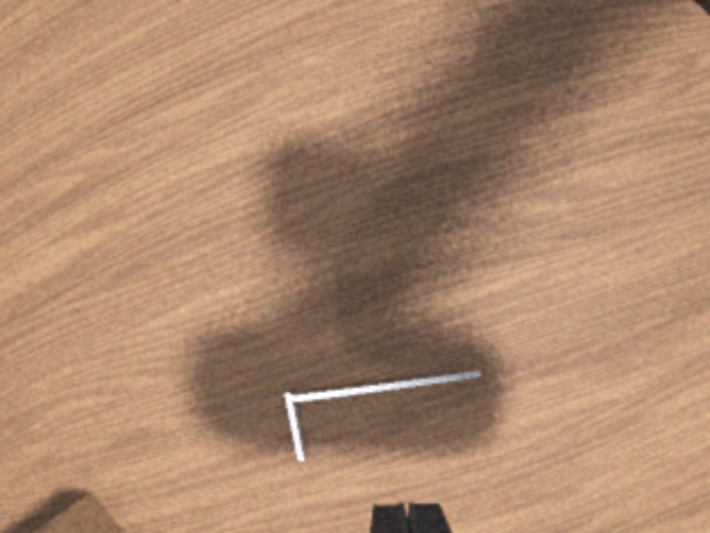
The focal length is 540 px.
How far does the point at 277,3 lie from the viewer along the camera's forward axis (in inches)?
8.32

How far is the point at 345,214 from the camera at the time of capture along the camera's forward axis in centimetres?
21.6

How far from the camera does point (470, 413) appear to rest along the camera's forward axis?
0.218 meters

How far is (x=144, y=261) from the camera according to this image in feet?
0.732

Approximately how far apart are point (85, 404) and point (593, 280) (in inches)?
9.35

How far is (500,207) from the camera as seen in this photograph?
8.32 inches

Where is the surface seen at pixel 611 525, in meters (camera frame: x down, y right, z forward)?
(0.121, 0.124, 0.217)

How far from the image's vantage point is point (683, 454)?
0.697 feet

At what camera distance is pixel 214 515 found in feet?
0.754

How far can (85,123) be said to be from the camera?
8.68 inches

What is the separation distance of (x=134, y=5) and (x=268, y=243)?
0.425 ft

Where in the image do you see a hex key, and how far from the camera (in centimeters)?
(364,388), 21.6 centimeters

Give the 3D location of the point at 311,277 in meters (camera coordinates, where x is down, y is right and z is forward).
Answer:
(0.005, -0.017, 0.219)
